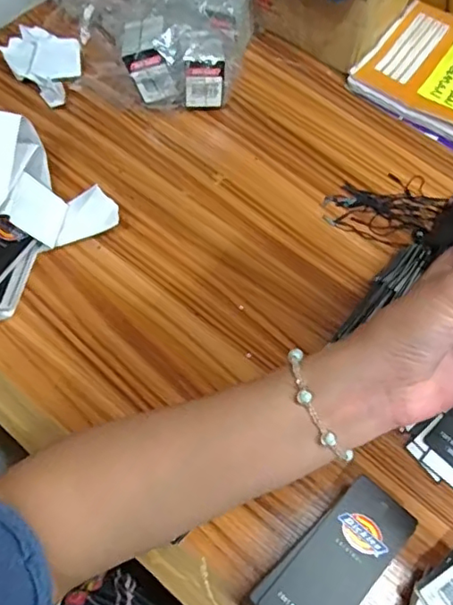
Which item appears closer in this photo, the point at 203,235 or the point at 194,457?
the point at 194,457

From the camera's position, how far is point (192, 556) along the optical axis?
15.21 inches

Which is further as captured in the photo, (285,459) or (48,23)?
(48,23)

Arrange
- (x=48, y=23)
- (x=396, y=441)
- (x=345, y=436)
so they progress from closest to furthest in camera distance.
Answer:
1. (x=345, y=436)
2. (x=396, y=441)
3. (x=48, y=23)

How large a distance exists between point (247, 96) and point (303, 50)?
0.089 metres

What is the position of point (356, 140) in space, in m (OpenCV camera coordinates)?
(0.132, -0.163, 0.571)

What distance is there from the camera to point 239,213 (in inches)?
20.95

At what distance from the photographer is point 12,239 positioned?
1.632ft

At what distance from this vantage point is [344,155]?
563 mm

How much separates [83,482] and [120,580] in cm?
22.8

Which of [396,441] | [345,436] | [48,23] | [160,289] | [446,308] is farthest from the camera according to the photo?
[48,23]

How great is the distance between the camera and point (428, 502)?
0.401 m

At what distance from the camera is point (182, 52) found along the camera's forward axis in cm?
53.5

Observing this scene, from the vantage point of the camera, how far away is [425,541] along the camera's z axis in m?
0.389

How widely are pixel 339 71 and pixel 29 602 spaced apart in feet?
1.812

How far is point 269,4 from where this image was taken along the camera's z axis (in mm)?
622

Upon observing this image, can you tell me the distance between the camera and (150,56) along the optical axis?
21.38 inches

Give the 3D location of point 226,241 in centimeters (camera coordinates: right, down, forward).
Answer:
(0.2, -5.4, 52.0)

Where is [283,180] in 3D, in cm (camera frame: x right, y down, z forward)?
(5.7, -11.8, 55.2)

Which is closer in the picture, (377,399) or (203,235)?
(377,399)

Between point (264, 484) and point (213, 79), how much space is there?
16.04 inches

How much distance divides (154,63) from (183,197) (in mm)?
124

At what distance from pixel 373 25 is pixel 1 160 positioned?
15.19 inches
